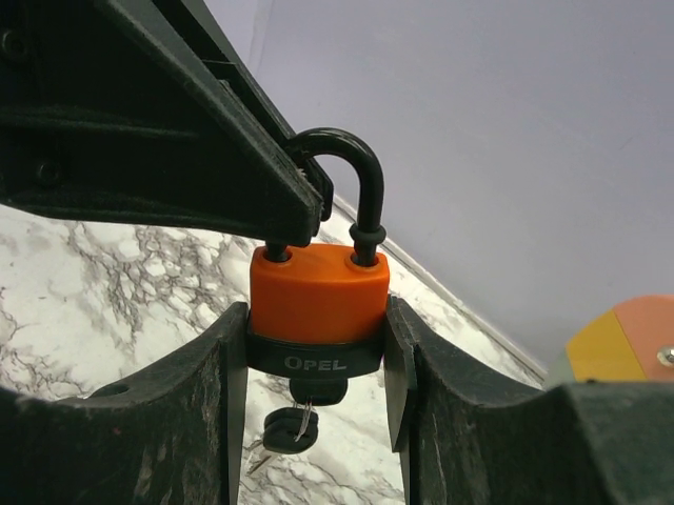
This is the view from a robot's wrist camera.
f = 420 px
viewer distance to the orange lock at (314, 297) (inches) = 5
